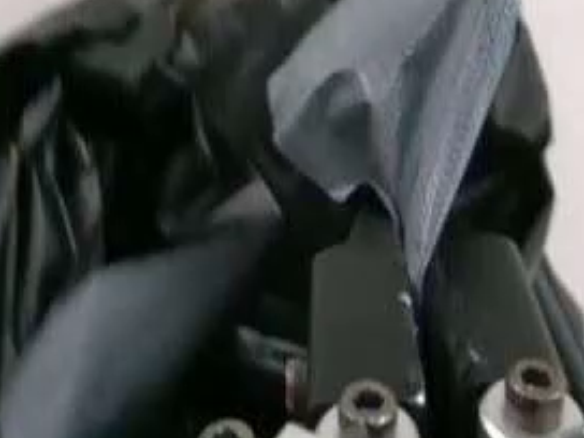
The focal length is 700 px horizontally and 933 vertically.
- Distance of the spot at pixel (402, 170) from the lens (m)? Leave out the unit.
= 0.124
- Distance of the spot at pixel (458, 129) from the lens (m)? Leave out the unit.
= 0.121
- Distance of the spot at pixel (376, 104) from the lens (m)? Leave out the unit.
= 0.124
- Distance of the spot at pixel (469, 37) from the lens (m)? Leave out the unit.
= 0.126
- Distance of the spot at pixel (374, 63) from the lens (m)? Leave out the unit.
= 0.127
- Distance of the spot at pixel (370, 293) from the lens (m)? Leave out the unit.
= 0.111
